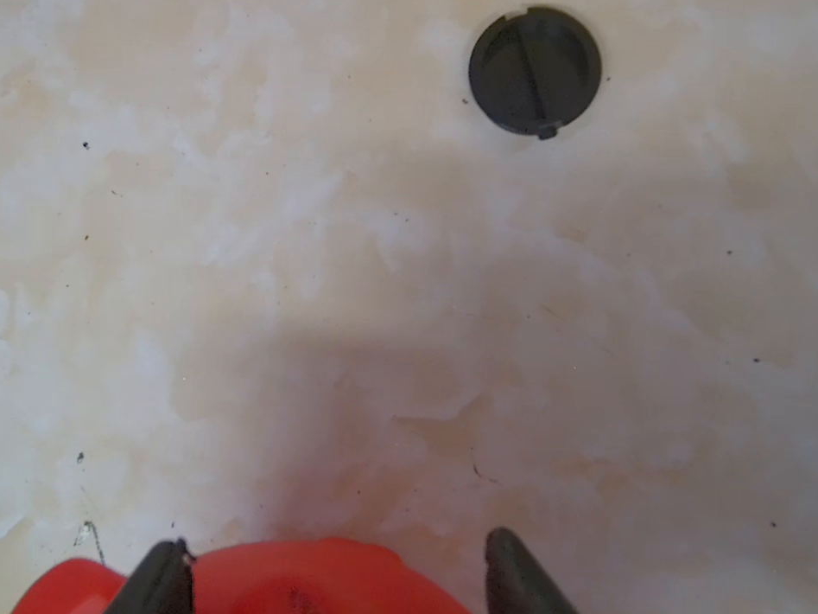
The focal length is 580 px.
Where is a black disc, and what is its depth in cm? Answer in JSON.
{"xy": [537, 64], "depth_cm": 17.4}
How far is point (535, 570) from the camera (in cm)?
8.4
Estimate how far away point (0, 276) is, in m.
0.207
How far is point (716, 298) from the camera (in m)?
0.157
